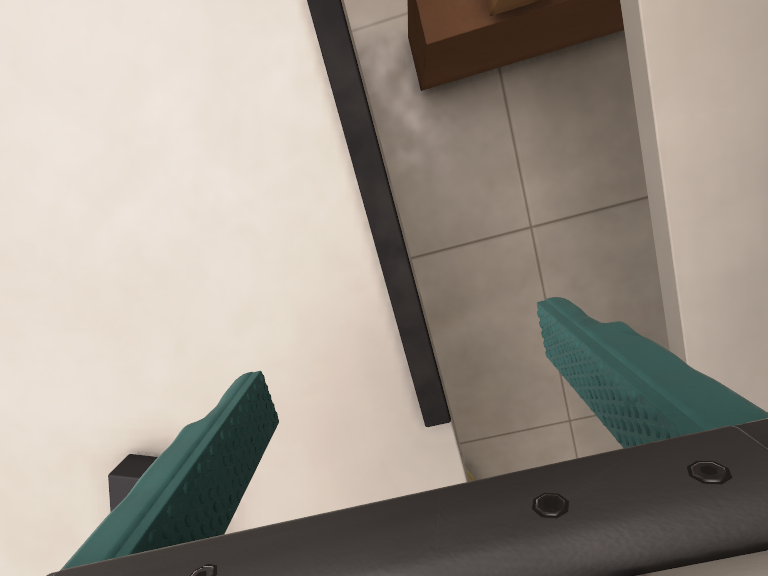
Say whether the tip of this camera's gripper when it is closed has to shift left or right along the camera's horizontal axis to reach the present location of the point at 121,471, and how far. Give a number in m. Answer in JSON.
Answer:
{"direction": "left", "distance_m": 0.207}

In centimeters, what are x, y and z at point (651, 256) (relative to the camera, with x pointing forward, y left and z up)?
(103.8, -60.5, 7.1)

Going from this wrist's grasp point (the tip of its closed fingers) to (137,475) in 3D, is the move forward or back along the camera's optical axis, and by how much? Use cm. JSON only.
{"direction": "forward", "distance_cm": 16.4}

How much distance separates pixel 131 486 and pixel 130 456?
0.094 ft

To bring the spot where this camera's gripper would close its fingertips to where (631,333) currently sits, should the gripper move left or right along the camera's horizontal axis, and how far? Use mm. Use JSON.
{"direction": "right", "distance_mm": 62}

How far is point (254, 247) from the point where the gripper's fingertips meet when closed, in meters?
0.184

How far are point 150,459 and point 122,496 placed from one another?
0.100 feet

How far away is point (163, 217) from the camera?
1.065ft

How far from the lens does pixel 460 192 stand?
102.8cm

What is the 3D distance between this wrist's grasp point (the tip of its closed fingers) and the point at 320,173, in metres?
0.175

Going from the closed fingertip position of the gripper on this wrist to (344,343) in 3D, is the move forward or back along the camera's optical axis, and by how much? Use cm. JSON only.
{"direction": "forward", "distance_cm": 15.6}

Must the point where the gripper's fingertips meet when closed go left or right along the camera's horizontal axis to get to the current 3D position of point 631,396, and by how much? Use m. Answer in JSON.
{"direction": "right", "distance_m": 0.048}

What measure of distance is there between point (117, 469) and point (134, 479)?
0.061 feet

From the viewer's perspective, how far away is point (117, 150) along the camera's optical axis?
31.5 centimetres

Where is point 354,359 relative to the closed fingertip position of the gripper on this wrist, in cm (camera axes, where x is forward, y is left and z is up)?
(15.9, 2.9, -2.3)

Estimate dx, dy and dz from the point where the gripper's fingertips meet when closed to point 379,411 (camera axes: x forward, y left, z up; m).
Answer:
(0.168, 0.011, -0.064)

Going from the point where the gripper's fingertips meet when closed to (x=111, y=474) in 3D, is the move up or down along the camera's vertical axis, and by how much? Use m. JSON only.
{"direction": "down", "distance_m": 0.110}

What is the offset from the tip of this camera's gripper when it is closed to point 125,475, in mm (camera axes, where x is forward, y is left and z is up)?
(163, 202, -111)

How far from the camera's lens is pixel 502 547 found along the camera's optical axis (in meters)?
0.057

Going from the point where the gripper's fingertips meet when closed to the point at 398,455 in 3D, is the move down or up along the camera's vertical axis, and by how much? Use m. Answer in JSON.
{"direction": "down", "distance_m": 0.101}
